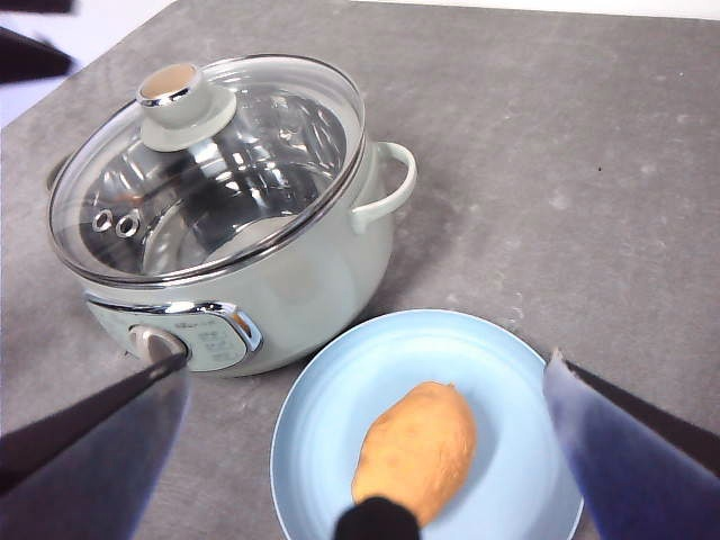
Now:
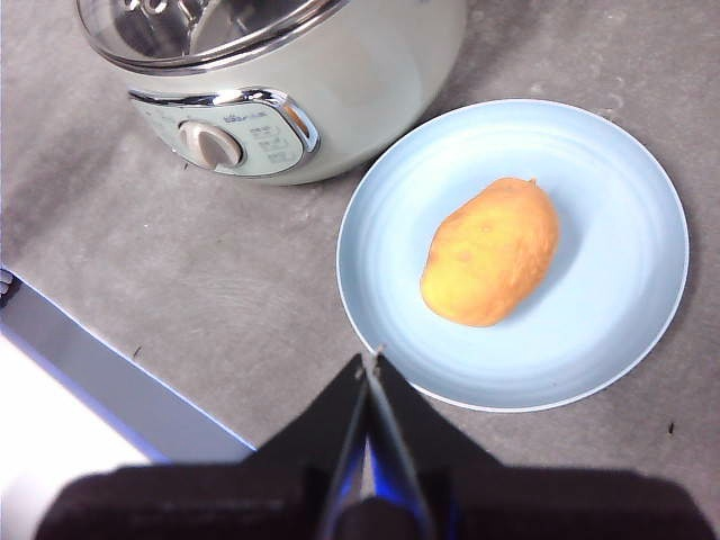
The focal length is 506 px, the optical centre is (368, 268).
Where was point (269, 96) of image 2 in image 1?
[219, 307]
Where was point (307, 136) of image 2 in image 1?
[251, 339]
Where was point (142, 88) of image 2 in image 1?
[99, 294]
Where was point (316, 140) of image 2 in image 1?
[259, 341]
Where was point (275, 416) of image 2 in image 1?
out of view
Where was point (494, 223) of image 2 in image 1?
[418, 428]
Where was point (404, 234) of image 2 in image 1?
[337, 429]
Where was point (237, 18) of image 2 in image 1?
[195, 224]
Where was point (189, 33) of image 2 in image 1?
[145, 239]
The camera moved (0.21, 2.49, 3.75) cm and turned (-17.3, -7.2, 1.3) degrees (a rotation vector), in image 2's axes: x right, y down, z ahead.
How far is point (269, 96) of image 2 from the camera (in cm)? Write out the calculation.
In image 1: (219, 307)
Lens distortion: small
Without the rotation = (219, 307) rotated by (17.3, 7.2, -1.3) degrees = (283, 156)
Parallax in y = 156 − 96 = 60 px
Pixels from centre = 156 − 268 = -112 px
Depth = (focal length × move down − pixels from centre × move ahead) / parallax = (506 × 2.49 − (-112) × 3.75) / 60 = (1259.94 − (-420)) / 60 = 1679.94 / 60 = 28.0 cm
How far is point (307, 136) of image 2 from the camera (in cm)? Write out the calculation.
In image 1: (251, 339)
Lens distortion: small
Without the rotation = (251, 339) rotated by (17.3, 7.2, -1.3) degrees = (317, 187)
Parallax in y = 187 − 136 = 51 px
Pixels from centre = 187 − 268 = -81 px
Depth = (focal length × move down − pixels from centre × move ahead) / parallax = (506 × 2.49 − (-81) × 3.75) / 51 = (1259.94 − (-303.75)) / 51 = 1563.69 / 51 = 30.7 cm
